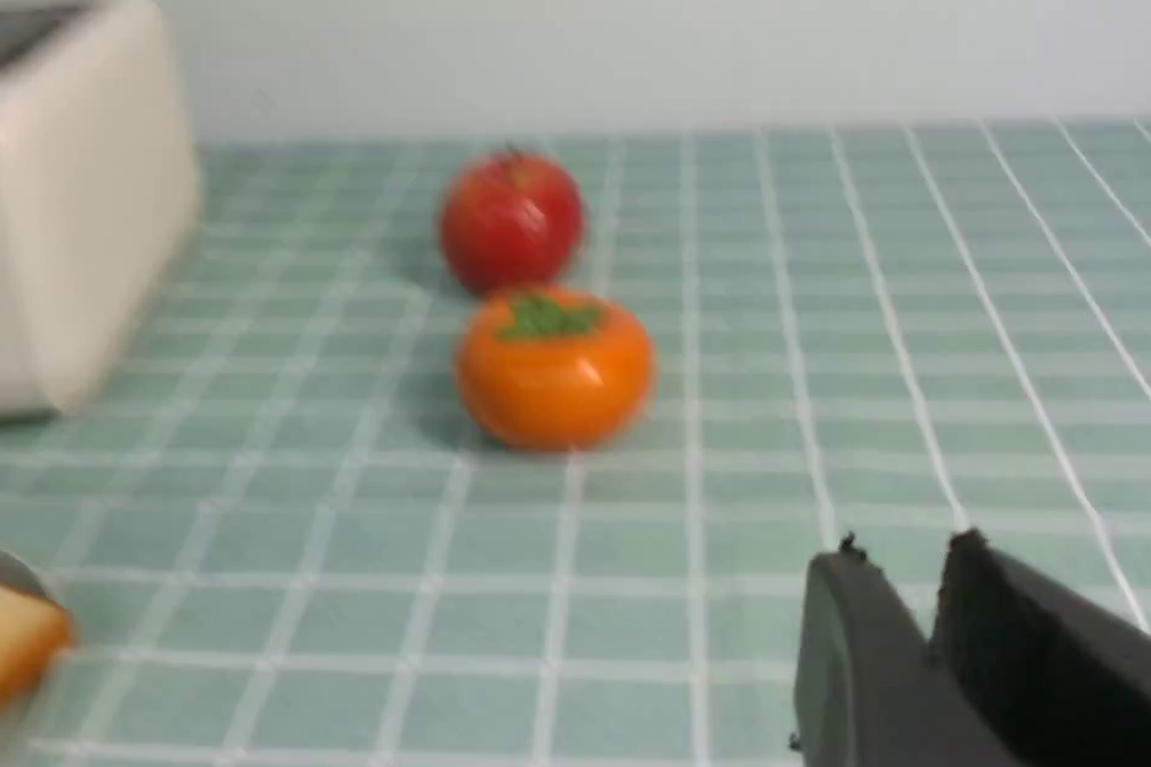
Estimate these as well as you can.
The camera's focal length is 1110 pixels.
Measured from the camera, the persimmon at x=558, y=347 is 17.7 inches away.
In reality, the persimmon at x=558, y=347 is 3.2 inches wide.
